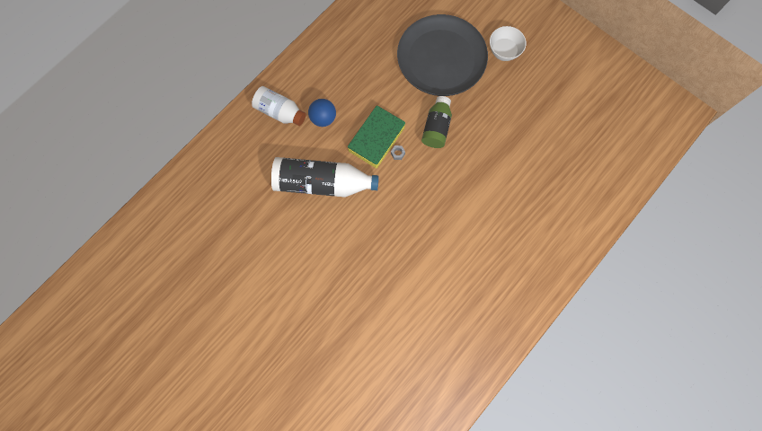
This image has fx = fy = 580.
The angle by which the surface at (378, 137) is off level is 0 deg.
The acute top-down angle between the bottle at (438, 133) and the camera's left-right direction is 75 deg.
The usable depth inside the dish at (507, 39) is 2.8 cm.
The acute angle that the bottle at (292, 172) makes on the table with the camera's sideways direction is 5 deg.
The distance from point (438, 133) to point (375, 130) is 12.9 cm.
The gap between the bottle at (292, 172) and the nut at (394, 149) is 5.8 cm.
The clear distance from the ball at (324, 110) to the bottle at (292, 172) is 7.9 cm.
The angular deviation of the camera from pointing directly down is 15 deg.
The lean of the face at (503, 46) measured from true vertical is 90 deg.
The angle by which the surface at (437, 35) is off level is 0 deg.
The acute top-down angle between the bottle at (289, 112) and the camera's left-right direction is 29 deg.
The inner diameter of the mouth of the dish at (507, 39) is 7.3 cm.
